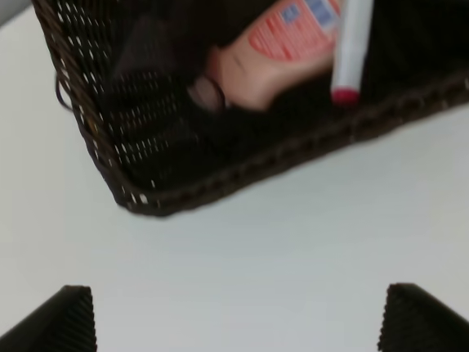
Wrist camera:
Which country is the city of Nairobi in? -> Kenya
left or right of the gripper, the white marker at pixel (354,33)? -> right
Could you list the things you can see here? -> Woven basket, pinkish bottle, white stick with a red end, gripper tips, white surface
Is the gripper's aim off the pink bottle at pixel (282,44) by no more than 2.9 centimetres? -> no
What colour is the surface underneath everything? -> White
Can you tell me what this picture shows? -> A dark woven basket holding a few items, including a pinkish bottle and a white stick-like object with a red end, sits on a white surface, with two dark gripper tips at the bottom corners.
In this camera frame, is the white marker at pixel (354,33) above or below where the gripper is pointing, i.e. should it move up or down? -> up
